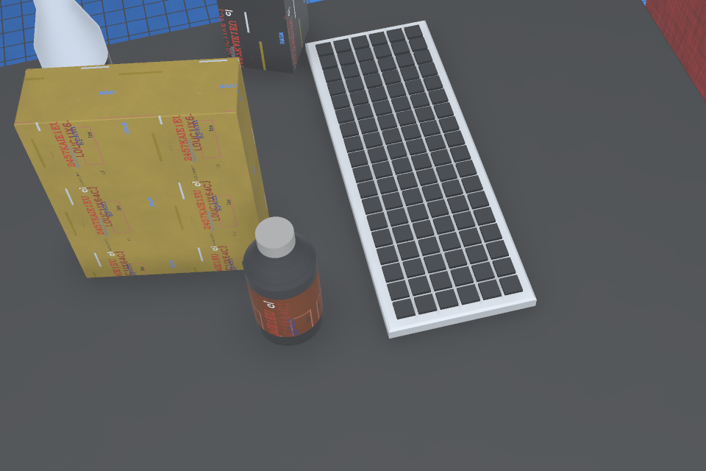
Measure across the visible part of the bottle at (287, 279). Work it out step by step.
Actual size ≈ 5.7 cm
Opposite edges: (248, 289), (317, 273)
Size in the image = √((317 - 248)² + (289 - 273)²) = 71 px
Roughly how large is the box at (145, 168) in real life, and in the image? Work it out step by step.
Actual size ≈ 17.5 cm
Opposite edges: (37, 174), (258, 162)
Size in the image = √((258 - 37)² + (174 - 162)²) = 221 px
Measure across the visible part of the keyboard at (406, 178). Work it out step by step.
Actual size ≈ 13.0 cm
Opposite edges: (348, 195), (479, 157)
Size in the image = √((479 - 348)² + (195 - 157)²) = 136 px
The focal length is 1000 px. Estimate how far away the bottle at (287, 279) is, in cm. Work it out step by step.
Distance = focal length × actual size / size in the image = 1000 × 5.7 / 71 = 80.3 cm
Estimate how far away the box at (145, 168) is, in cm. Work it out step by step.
Distance = focal length × actual size / size in the image = 1000 × 17.5 / 221 = 79.2 cm
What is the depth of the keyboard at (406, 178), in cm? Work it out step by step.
Distance = focal length × actual size / size in the image = 1000 × 13.0 / 136 = 95.6 cm
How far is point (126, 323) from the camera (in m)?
0.87
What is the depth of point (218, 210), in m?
0.83
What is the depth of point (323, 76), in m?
1.02
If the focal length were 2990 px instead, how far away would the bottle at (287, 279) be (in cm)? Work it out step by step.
Distance = focal length × actual size / size in the image = 2990 × 5.7 / 71 = 240.0 cm
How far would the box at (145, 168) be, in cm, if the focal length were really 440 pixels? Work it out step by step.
Distance = focal length × actual size / size in the image = 440 × 17.5 / 221 = 34.8 cm
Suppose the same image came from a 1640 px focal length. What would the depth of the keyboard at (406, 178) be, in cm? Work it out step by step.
Distance = focal length × actual size / size in the image = 1640 × 13.0 / 136 = 156.8 cm
